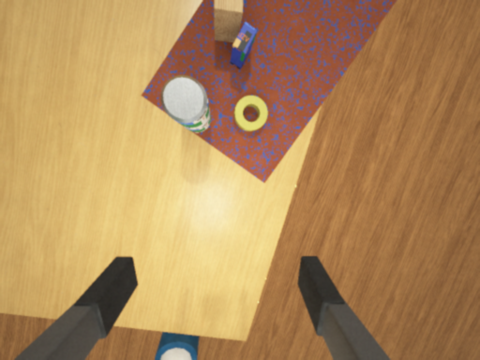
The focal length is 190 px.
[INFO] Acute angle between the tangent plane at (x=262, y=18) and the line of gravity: 90 deg
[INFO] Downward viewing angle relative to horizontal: 78 deg
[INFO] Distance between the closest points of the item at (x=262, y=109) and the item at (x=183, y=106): 1.7 in
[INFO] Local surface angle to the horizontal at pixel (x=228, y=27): 90 deg
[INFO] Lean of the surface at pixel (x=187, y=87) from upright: 90 deg
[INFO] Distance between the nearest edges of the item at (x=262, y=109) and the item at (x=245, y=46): 2.0 in
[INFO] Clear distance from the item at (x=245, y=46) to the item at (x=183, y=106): 3.5 in
